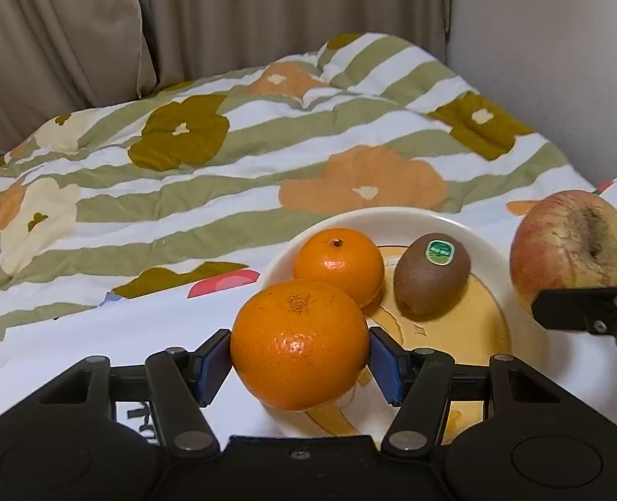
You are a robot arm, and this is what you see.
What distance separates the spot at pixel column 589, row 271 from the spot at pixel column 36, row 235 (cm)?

That's roughly 86.6 cm.

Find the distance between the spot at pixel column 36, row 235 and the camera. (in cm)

Looks like 62.4 cm.

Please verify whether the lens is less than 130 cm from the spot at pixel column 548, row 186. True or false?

true

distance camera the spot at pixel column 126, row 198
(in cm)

About 66.1 cm from the camera.

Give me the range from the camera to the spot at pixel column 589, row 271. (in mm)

I'd say 120 mm.

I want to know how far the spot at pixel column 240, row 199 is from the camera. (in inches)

Looks like 24.4 in.

